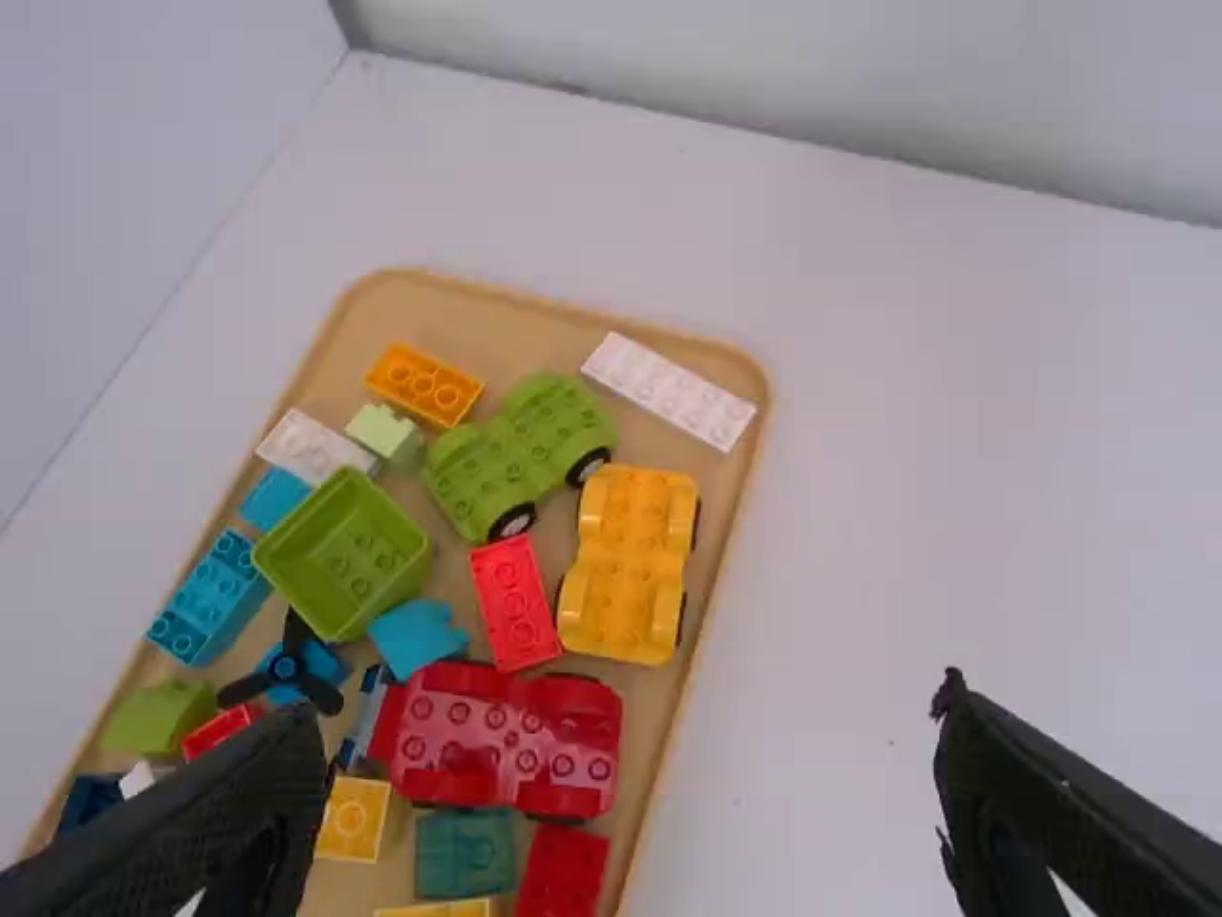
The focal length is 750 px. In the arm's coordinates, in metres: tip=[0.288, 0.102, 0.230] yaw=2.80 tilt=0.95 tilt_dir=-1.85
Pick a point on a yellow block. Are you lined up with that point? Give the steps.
Yellow block: pixel (354, 822)
Going straight down, the gripper lands at: (681, 823)
Gap right in the image: about -0.140 m
Gap up in the image: about -0.001 m
Image right, in the arm's axes = (cos(yaw), sin(yaw)) = (cos(2.80), sin(2.80)) = (-0.942, 0.335)
Image up, in the arm's axes = (-sin(yaw), cos(yaw)) = (-0.335, -0.942)
Move = gap right * image right + gap up * image up = -0.140 * (-0.942, 0.335) + (-0.001) * (-0.335, -0.942) = (0.132, -0.046) m
Goal = tip + move = (0.288, 0.102) + (0.132, -0.046) = (0.420, 0.056) m
Length of the move = sqrt(0.132^2 + (-0.046)^2) = 0.140 m
Lined up (within 0.02 m)? 0.140 >= 0.02, so no
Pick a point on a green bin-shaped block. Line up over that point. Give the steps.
Green bin-shaped block: pixel (346, 556)
Going straight down, the gripper lands at: (681, 823)
Gap right in the image: about -0.160 m
Gap up in the image: about 0.117 m
Image right, in the arm's axes = (cos(yaw), sin(yaw)) = (cos(2.80), sin(2.80)) = (-0.942, 0.335)
Image up, in the arm's axes = (-sin(yaw), cos(yaw)) = (-0.335, -0.942)
Move = gap right * image right + gap up * image up = -0.160 * (-0.942, 0.335) + 0.117 * (-0.335, -0.942) = (0.112, -0.164) m
Goal = tip + move = (0.288, 0.102) + (0.112, -0.164) = (0.400, -0.062) m
Length of the move = sqrt(0.112^2 + (-0.164)^2) = 0.199 m
Lined up already (within 0.02 m)? 0.199 >= 0.02, so no
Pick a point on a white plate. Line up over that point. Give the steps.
White plate: pixel (669, 394)
Going straight down, the gripper lands at: (681, 823)
Gap right in the image: about 0.001 m
Gap up in the image: about 0.210 m
Image right, in the arm's axes = (cos(yaw), sin(yaw)) = (cos(2.80), sin(2.80)) = (-0.942, 0.335)
Image up, in the arm's axes = (-sin(yaw), cos(yaw)) = (-0.335, -0.942)
Move = gap right * image right + gap up * image up = 0.001 * (-0.942, 0.335) + 0.210 * (-0.335, -0.942) = (-0.071, -0.197) m
Goal = tip + move = (0.288, 0.102) + (-0.071, -0.197) = (0.217, -0.095) m
Length of the move = sqrt((-0.071)^2 + (-0.197)^2) = 0.209 m
Lined up already (within 0.02 m)? 0.209 >= 0.02, so no
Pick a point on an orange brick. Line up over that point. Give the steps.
Orange brick: pixel (424, 386)
Going straight down, the gripper lands at: (681, 823)
Gap right in the image: about -0.132 m
Gap up in the image: about 0.215 m
Image right, in the arm's axes = (cos(yaw), sin(yaw)) = (cos(2.80), sin(2.80)) = (-0.942, 0.335)
Image up, in the arm's axes = (-sin(yaw), cos(yaw)) = (-0.335, -0.942)
Move = gap right * image right + gap up * image up = -0.132 * (-0.942, 0.335) + 0.215 * (-0.335, -0.942) = (0.052, -0.247) m
Goal = tip + move = (0.288, 0.102) + (0.052, -0.247) = (0.340, -0.145) m
Length of the move = sqrt(0.052^2 + (-0.247)^2) = 0.252 m
Lined up already (within 0.02 m)? 0.252 >= 0.02, so no
